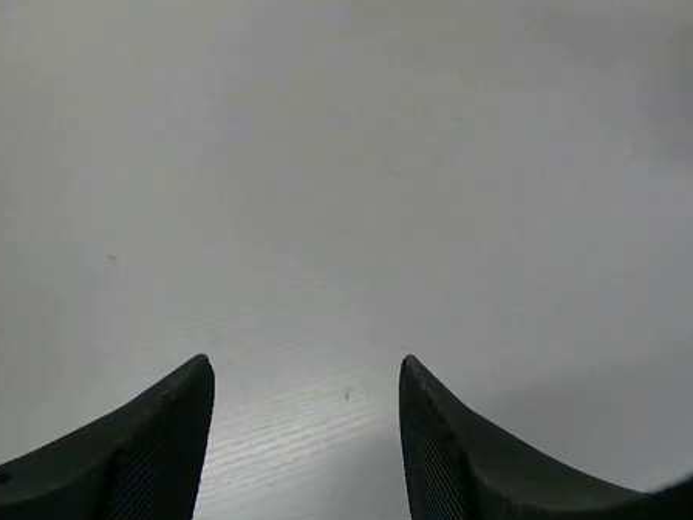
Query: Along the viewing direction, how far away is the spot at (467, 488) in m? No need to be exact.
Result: About 0.08 meters.
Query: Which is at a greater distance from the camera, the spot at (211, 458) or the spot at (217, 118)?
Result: The spot at (217, 118) is the farther one.
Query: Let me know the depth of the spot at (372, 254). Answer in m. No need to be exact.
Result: It's 0.43 meters away.
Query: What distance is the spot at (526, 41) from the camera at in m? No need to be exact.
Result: I'd say 0.48 meters.
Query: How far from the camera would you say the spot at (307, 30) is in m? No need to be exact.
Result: About 0.49 meters.
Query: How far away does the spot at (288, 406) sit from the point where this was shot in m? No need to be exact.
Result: Somewhere near 0.40 meters.
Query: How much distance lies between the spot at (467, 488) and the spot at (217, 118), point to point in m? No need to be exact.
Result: Just about 0.43 meters.
